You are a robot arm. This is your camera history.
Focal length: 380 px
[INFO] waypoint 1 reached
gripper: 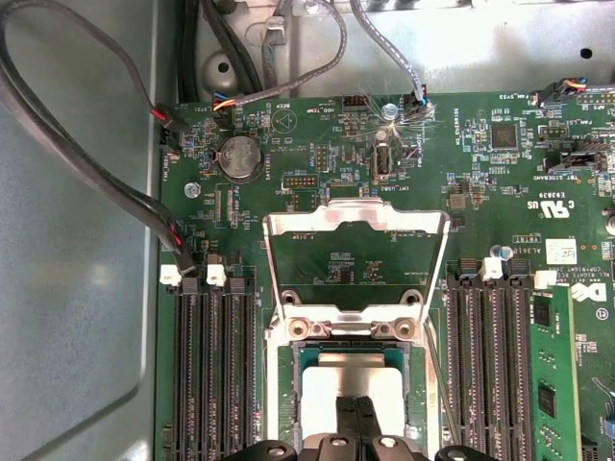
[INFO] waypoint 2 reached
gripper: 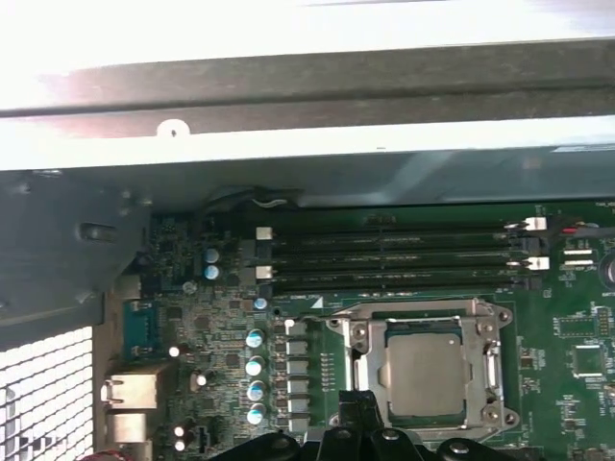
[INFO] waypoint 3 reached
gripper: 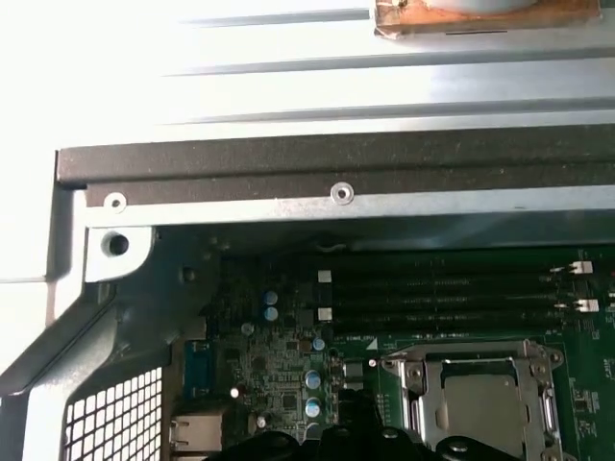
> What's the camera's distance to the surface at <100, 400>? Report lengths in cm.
13 centimetres
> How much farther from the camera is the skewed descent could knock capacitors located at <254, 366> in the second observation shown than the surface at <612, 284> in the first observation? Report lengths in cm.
4 centimetres
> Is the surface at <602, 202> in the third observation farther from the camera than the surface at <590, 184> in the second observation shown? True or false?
false
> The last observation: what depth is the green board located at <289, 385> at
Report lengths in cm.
22 centimetres
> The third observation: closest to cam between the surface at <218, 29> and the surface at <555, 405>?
the surface at <555, 405>
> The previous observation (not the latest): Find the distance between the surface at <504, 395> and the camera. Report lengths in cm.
21 centimetres
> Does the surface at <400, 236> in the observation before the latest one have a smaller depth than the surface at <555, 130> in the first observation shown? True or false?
false
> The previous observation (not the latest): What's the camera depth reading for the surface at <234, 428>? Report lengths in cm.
21 centimetres
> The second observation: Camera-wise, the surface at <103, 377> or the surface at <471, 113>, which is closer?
the surface at <471, 113>
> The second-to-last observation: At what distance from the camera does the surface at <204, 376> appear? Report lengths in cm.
20 centimetres
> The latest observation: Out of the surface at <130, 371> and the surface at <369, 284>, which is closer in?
the surface at <130, 371>
